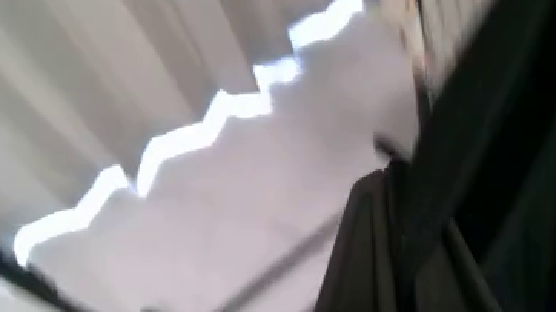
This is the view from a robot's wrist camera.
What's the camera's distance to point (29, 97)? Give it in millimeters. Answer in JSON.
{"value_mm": 1404}
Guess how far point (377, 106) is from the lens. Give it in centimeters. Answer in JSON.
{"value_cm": 142.5}
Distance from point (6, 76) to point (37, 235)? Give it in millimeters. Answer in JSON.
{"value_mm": 433}
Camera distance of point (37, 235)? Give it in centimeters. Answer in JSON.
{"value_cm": 145.8}
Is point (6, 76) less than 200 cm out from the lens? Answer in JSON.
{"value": true}
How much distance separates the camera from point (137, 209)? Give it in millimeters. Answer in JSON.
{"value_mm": 1418}
